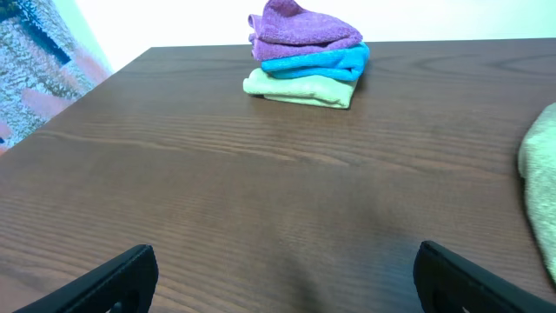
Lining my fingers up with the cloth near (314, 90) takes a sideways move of 4.6 cm right.
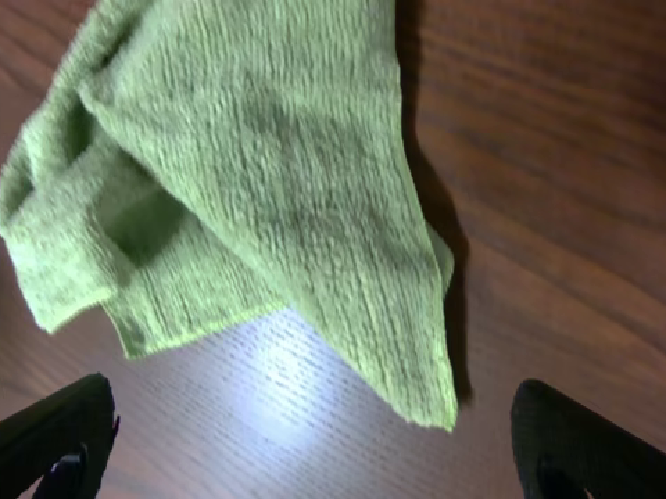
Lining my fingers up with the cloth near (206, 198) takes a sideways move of 3.9 cm left.
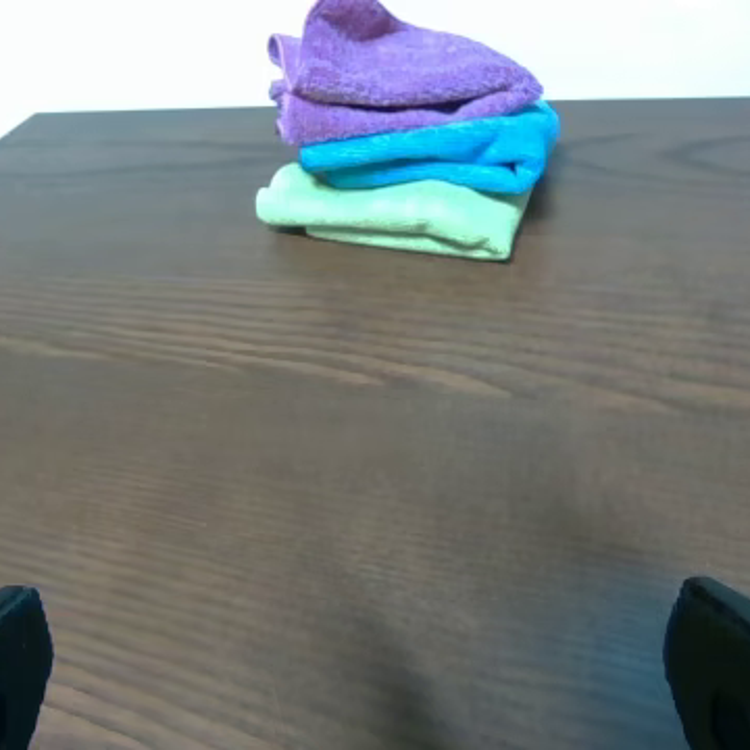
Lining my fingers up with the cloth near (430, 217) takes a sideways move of 4.8 cm right.
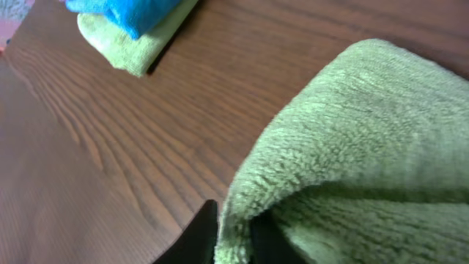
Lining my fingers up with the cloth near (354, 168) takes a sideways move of 5.5 cm right.
